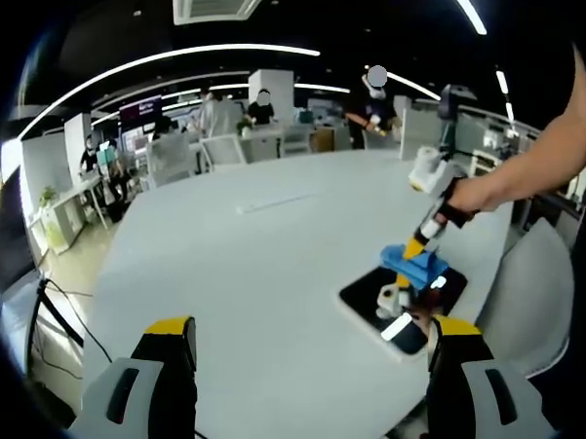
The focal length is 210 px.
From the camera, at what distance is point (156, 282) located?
0.341 meters

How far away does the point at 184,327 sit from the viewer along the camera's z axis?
0.084m

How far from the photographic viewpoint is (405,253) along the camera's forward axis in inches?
13.36

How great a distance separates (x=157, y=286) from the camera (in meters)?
0.333

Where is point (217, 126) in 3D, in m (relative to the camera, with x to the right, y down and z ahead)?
(-0.880, -1.085, 2.122)

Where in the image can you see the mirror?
(367, 295)

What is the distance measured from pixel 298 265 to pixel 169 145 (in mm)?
2015

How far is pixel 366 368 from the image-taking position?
0.641 ft

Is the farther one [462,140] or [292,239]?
[462,140]

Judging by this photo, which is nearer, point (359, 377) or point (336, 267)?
point (359, 377)

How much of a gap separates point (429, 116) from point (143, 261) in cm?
178.1

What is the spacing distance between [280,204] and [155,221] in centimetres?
43.0

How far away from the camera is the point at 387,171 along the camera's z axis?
3.123 ft

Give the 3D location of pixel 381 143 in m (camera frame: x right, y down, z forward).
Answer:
(0.768, -0.678, 1.618)

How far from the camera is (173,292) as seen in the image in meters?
0.322

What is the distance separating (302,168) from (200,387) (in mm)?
963

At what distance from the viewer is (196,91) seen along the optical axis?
4.672 metres

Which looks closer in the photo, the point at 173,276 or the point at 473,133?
the point at 173,276
